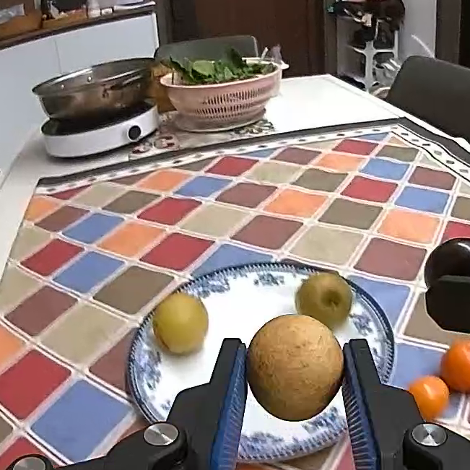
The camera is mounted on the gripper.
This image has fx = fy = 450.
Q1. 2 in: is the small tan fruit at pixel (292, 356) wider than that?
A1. No

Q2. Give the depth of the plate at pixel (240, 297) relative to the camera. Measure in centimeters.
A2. 41.3 cm

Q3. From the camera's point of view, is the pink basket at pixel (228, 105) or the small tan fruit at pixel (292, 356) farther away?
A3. The pink basket

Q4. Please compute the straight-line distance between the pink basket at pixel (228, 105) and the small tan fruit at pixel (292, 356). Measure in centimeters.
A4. 74.6 cm

